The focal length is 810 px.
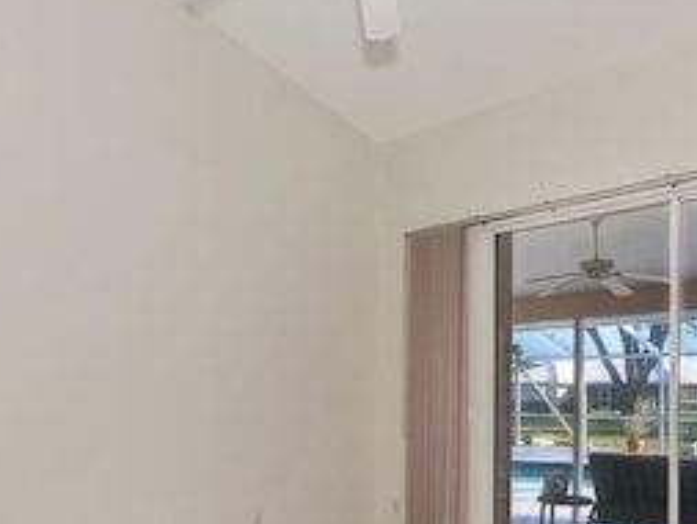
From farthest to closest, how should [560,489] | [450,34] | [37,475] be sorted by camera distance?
[560,489] > [450,34] > [37,475]

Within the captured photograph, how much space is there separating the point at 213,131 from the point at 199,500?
222 cm

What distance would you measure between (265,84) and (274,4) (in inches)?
26.4

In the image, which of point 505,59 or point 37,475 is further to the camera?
point 505,59

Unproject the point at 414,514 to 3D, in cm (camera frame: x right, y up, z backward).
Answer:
(45, -173, -534)

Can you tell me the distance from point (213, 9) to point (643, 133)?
250 centimetres

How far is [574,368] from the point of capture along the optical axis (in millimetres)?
5711

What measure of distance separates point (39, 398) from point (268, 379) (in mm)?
1534

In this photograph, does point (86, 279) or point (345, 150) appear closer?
point (86, 279)

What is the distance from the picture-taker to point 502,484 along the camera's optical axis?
5182 millimetres

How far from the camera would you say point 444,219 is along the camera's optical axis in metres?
5.44

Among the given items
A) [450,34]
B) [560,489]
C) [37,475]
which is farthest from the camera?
[560,489]

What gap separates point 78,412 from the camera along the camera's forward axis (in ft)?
13.5

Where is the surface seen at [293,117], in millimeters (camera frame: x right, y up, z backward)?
(-377, 915, -5501)

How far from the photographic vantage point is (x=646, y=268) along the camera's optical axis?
5.43 meters

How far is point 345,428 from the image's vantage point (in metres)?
5.52

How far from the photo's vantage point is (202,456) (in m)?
4.64

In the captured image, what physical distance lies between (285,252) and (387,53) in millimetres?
1349

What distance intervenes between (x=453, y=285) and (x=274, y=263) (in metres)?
1.17

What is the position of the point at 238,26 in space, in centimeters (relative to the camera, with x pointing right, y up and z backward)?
(-67, 136, -504)

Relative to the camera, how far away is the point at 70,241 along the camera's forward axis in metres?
4.21

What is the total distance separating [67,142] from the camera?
14.1ft

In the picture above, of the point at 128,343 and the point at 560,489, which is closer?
the point at 128,343
